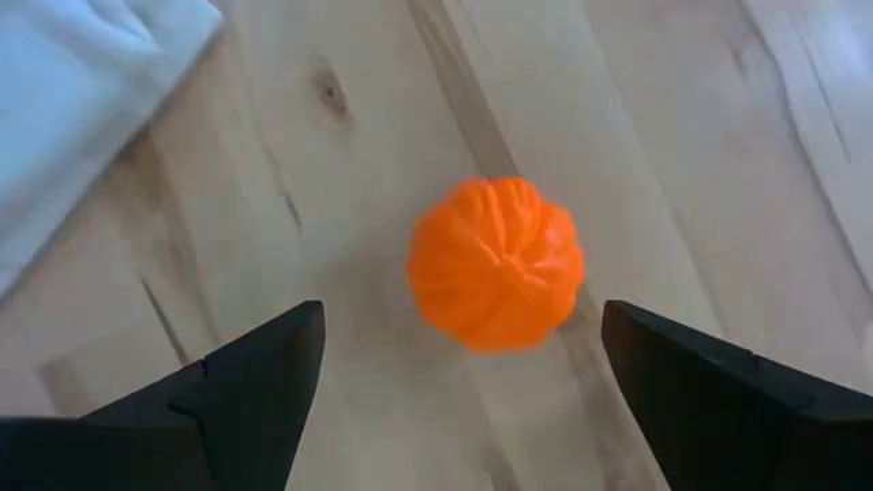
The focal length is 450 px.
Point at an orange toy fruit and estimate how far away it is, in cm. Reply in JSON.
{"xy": [495, 270], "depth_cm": 11.6}
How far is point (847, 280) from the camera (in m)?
0.159
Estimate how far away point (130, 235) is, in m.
0.148
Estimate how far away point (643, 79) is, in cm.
15.5
